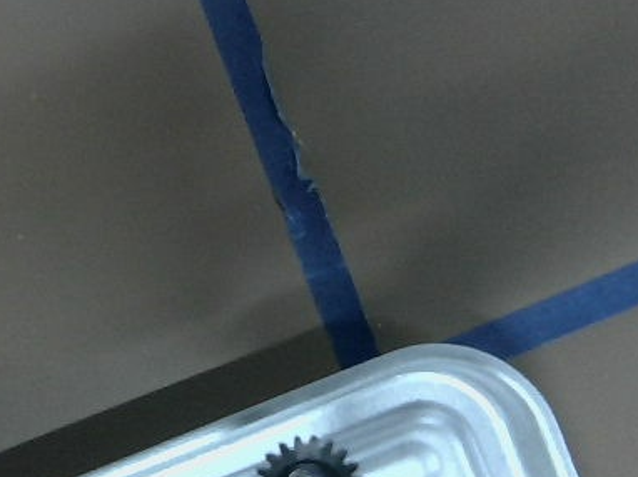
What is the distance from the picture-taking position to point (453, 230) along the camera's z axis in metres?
0.192

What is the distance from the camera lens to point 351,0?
19.0cm

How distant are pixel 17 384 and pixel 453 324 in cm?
10.7

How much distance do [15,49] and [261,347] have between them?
0.307 ft

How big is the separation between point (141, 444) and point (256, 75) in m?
0.094

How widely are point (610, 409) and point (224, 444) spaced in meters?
0.095

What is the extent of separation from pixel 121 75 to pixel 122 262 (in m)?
0.045

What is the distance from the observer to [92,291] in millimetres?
185

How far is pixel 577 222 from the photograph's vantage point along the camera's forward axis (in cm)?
19.5

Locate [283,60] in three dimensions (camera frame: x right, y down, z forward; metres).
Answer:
(-0.009, -0.043, 0.188)

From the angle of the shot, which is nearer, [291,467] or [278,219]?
[291,467]

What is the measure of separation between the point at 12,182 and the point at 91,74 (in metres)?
0.032

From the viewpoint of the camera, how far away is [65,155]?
18.4cm

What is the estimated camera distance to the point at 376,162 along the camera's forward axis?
19.1 centimetres

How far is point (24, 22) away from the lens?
0.601 ft

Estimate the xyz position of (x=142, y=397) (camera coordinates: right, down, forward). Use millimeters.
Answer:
(-43, 39, 186)

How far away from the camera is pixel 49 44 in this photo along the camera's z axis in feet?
0.603

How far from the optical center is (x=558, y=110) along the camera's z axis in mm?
194

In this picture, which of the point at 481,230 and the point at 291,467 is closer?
the point at 291,467

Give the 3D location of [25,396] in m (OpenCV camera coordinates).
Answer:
(-0.071, 0.038, 0.183)

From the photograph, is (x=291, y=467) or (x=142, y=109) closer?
(x=291, y=467)
